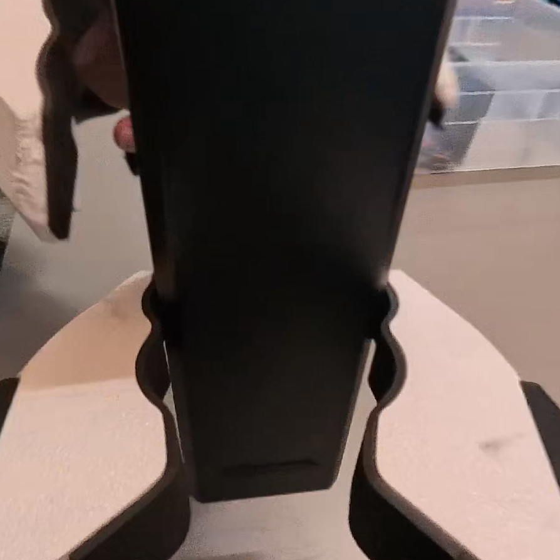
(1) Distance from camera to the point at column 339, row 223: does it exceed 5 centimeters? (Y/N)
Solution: Y
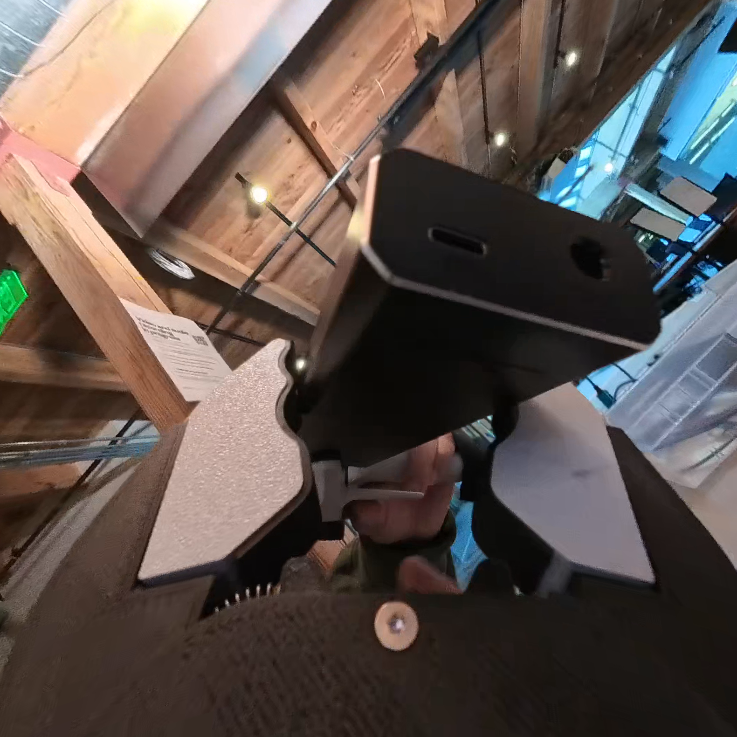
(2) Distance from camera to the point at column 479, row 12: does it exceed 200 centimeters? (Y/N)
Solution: Y
